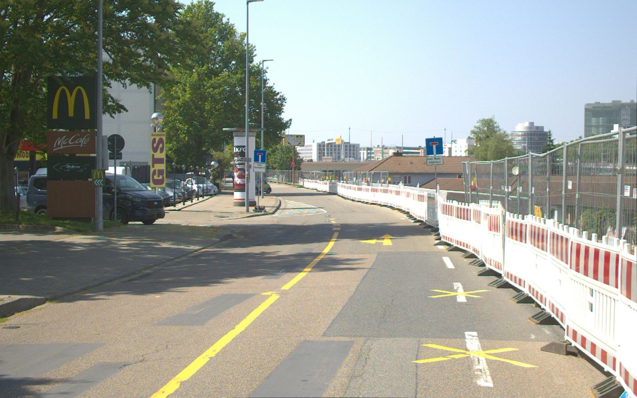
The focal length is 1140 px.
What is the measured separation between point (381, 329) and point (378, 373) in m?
2.65

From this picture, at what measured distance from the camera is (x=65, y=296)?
15536 millimetres

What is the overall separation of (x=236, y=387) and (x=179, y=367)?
115 cm

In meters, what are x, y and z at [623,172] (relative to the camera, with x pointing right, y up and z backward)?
(2.91, 0.21, -10.77)

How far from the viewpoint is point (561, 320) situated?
12059mm

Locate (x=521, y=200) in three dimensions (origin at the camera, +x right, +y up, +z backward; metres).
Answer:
(3.61, -0.10, -20.04)

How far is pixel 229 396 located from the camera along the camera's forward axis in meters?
8.12

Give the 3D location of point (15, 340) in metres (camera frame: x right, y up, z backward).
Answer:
(-3.01, -1.45, -11.36)

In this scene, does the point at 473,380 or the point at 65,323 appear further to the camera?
the point at 65,323

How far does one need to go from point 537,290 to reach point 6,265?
10072mm

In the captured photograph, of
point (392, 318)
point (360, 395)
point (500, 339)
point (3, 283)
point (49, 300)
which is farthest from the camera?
point (3, 283)

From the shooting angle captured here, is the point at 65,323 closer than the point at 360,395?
No

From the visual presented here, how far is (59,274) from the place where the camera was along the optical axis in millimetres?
18756

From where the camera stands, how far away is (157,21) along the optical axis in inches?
1354

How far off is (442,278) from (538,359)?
829cm

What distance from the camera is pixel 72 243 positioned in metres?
26.8

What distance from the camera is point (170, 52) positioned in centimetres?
3486

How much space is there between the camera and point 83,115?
33679 millimetres

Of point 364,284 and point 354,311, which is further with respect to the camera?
point 364,284

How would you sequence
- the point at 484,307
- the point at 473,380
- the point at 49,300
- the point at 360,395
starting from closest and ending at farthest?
1. the point at 360,395
2. the point at 473,380
3. the point at 484,307
4. the point at 49,300

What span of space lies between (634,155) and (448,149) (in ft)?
95.4

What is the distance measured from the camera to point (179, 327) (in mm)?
12019

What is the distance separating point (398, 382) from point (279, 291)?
7538mm
